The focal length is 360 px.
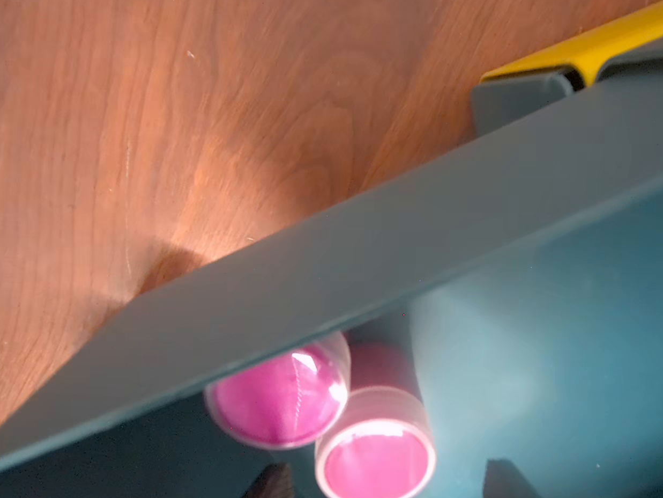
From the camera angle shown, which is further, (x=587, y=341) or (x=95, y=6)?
(x=95, y=6)

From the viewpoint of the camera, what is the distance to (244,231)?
0.599 ft

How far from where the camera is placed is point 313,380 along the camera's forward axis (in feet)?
0.277

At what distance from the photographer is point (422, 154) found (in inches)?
6.82

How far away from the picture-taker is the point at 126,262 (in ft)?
0.606

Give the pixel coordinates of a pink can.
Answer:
(375,462)

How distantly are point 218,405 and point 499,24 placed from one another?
0.176 metres

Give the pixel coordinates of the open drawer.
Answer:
[440,217]

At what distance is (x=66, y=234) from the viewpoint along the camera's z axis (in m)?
0.180

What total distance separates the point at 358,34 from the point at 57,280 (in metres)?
0.169

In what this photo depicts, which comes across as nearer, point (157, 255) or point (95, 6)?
point (95, 6)

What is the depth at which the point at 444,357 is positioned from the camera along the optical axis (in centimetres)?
12.4

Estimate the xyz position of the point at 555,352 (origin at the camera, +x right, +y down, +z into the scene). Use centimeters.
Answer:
(8.5, 3.7, 12.3)

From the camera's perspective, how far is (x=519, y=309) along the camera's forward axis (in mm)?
117

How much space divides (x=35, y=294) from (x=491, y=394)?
0.674ft

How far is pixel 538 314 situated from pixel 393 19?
12.7 cm

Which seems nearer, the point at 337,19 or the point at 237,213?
the point at 337,19

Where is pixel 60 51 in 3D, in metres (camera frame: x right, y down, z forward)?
(-0.098, -0.068, 0.157)

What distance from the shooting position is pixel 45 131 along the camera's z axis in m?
0.166
